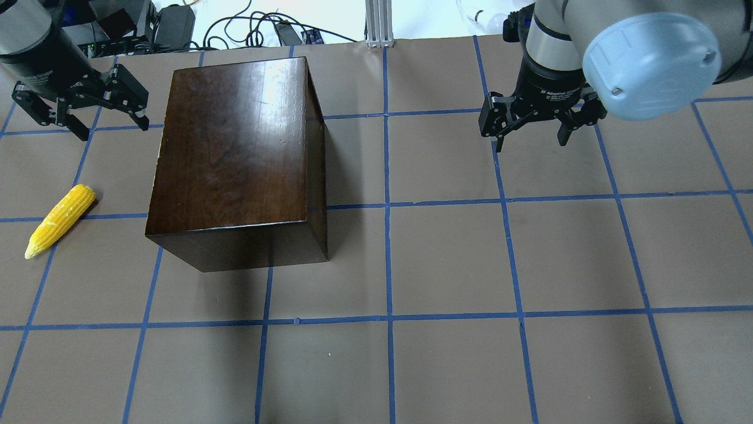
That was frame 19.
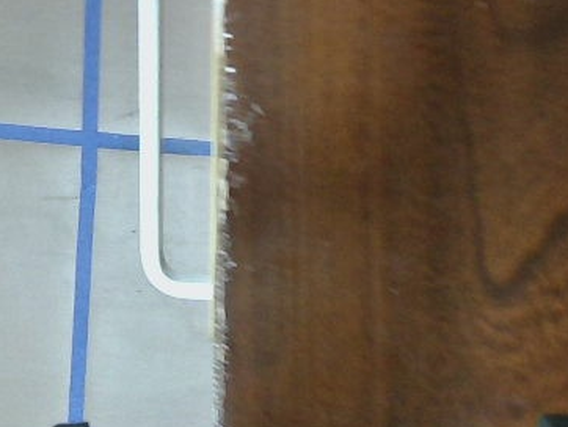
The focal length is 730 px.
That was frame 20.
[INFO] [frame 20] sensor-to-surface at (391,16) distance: 242 mm
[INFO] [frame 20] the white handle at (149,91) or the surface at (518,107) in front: The surface at (518,107)
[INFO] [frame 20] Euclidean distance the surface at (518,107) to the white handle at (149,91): 263 mm
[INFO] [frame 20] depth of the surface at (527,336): 270 mm
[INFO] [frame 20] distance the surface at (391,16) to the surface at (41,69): 278 mm
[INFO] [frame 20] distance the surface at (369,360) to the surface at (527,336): 58 mm
